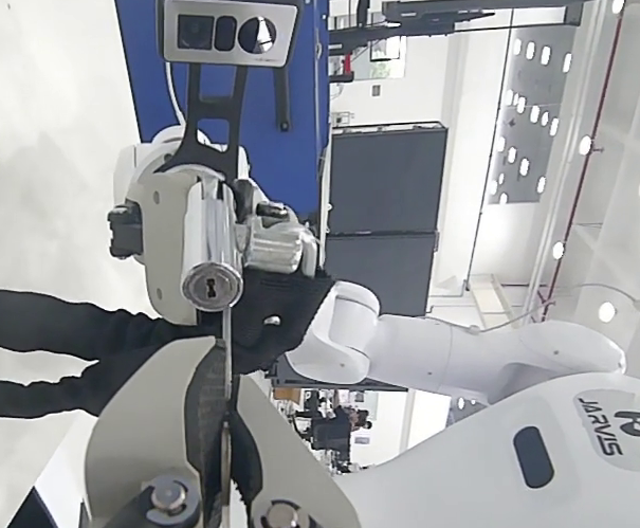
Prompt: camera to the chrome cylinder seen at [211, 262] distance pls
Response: 15.9 cm

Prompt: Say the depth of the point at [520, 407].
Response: 48.4 cm

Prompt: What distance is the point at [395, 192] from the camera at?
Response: 398.1 cm

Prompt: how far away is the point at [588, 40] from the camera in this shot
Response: 673.6 cm

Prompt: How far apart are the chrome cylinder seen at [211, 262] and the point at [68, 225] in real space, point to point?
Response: 36.7 cm

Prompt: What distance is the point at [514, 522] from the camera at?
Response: 38.2 cm

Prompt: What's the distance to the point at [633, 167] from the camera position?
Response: 638.5 cm

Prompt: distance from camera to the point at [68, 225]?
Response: 46.3 cm

